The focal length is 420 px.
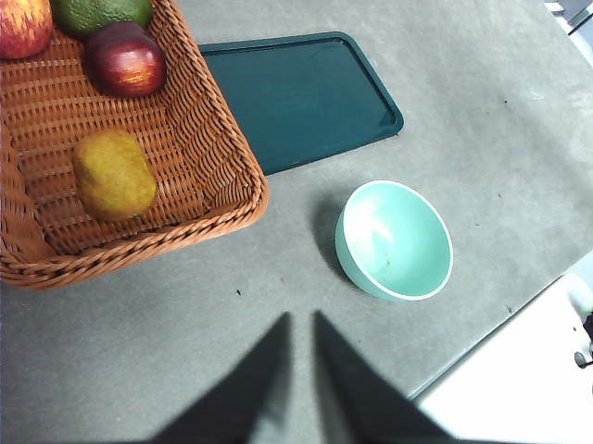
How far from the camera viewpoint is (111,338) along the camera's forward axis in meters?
0.310

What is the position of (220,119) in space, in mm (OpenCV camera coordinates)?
(-70, -88, 360)

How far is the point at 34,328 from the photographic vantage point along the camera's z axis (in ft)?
0.962

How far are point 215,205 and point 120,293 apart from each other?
0.342 ft

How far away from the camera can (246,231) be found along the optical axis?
39.1 cm

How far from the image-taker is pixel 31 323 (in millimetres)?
294

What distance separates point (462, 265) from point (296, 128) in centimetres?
24.6

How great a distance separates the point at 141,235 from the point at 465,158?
17.12 inches

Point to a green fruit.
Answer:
[101,12]

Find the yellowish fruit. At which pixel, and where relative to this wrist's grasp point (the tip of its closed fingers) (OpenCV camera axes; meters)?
(112, 174), offset (-0.139, -0.065, 0.183)

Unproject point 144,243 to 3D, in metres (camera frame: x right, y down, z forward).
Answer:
(-0.109, 0.014, 0.288)

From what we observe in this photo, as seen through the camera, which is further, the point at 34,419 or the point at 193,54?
the point at 193,54

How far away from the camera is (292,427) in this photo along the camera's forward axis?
33.5 cm

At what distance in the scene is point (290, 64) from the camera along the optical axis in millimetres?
506

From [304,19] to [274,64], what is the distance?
4.19 inches

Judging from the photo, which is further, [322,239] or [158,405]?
[322,239]

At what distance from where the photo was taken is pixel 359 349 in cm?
38.9

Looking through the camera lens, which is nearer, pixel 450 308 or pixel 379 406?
pixel 379 406

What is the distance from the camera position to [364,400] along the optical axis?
7.6 centimetres
